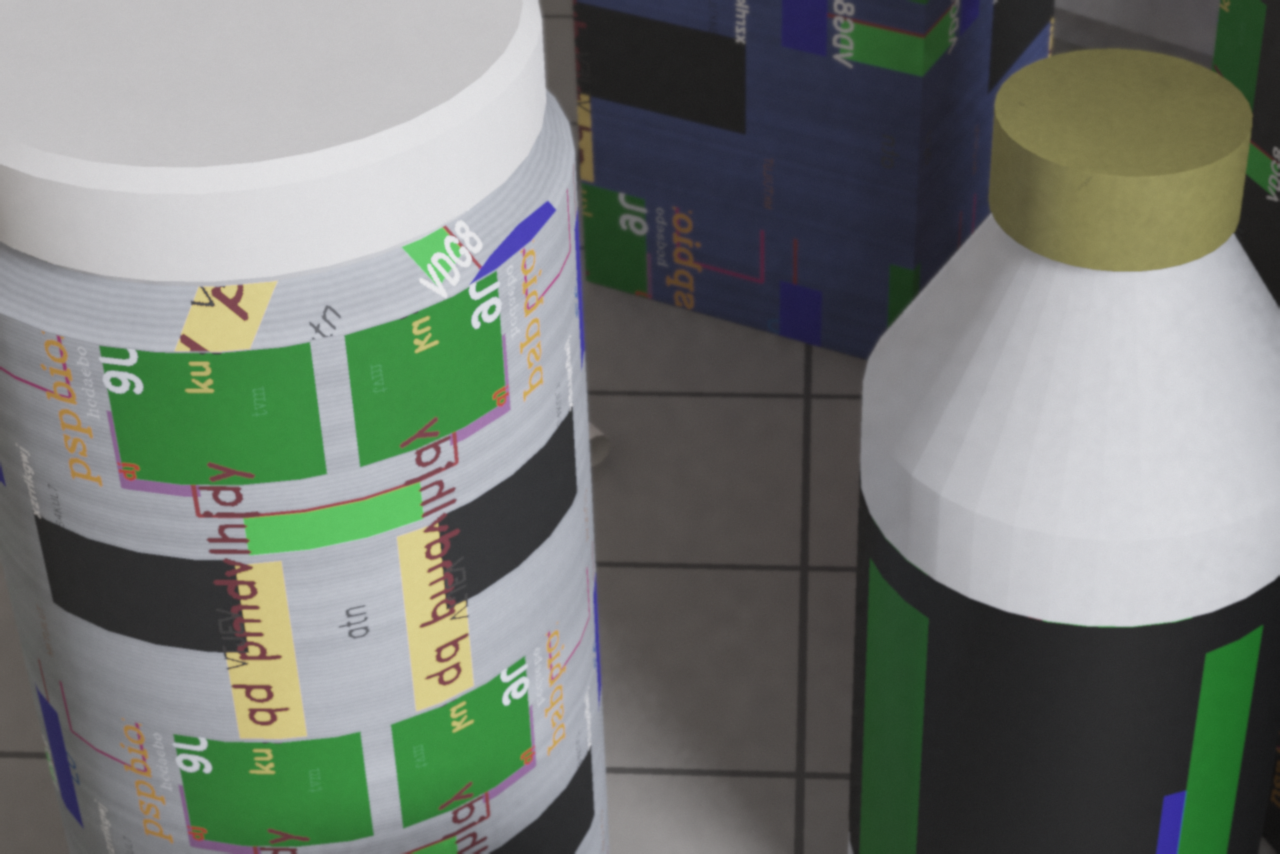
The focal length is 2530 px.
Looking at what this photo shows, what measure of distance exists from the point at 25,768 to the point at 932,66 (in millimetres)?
198

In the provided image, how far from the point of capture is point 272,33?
28.8 cm

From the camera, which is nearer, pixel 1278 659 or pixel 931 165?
pixel 1278 659

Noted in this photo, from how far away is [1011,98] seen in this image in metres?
0.30

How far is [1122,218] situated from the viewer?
29.0 centimetres

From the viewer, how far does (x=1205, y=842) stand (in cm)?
33.7

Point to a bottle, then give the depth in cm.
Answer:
(1077, 493), 30.0 cm

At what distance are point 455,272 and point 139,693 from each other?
69 millimetres

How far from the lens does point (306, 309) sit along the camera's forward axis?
0.28 meters

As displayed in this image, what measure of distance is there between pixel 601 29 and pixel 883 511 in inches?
7.20

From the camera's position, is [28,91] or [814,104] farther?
[814,104]

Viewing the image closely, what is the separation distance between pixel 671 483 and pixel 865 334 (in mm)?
53

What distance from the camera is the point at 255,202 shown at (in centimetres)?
26.6

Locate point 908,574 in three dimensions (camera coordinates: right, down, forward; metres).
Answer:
(0.034, 0.019, 0.320)

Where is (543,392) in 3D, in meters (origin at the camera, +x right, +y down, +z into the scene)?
(-0.012, -0.004, 0.303)

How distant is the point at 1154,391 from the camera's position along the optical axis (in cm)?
29.9

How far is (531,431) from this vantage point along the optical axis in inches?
11.92
